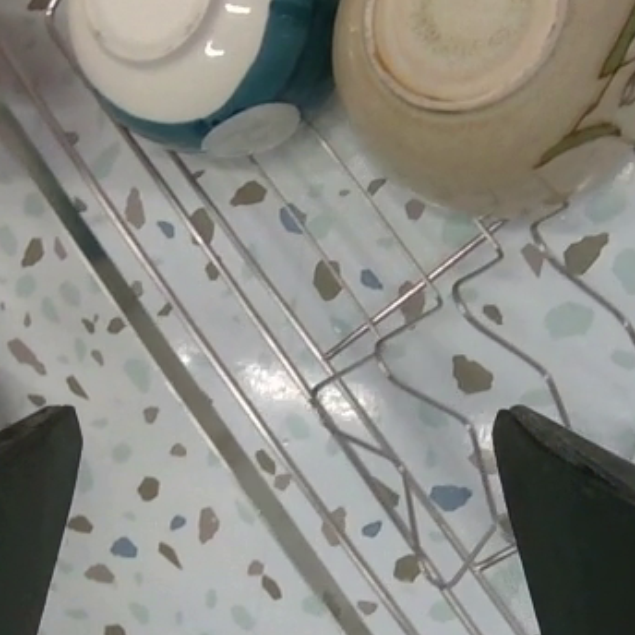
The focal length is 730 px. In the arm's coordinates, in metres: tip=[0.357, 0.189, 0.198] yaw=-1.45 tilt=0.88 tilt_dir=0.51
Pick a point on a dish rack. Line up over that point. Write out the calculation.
Dish rack: at (342, 329)
Where the gripper would land: (465, 346)
Gap right in the picture: about -0.057 m
Gap up in the picture: about 0.006 m
Picture right, in the arm's axes = (cos(yaw), sin(yaw)) = (cos(-1.45), sin(-1.45)) = (0.121, -0.993)
Picture up, in the arm's axes = (-sin(yaw), cos(yaw)) = (0.993, 0.121)
Move = gap right * picture right + gap up * picture up = -0.057 * (0.121, -0.993) + 0.006 * (0.993, 0.121) = (-0.001, 0.057) m
New position = tip + move = (0.357, 0.189) + (-0.001, 0.057) = (0.356, 0.246) m
Length of the move = sqrt((-0.001)^2 + 0.057^2) = 0.057 m
Lined up to begin with (within 0.02 m)? 0.057 >= 0.02, so no
